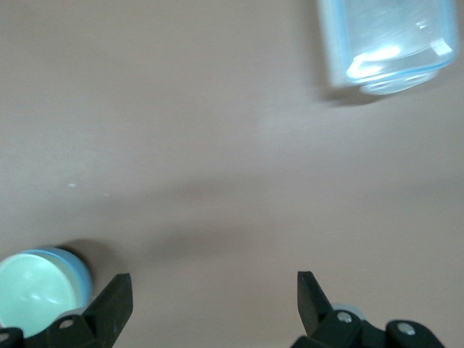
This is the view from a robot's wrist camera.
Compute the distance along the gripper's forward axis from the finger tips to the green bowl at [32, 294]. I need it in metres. approx. 0.252 metres
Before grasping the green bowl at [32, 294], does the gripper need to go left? yes
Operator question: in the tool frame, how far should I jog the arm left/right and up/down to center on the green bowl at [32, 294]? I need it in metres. left by 0.298 metres; down by 0.155 metres
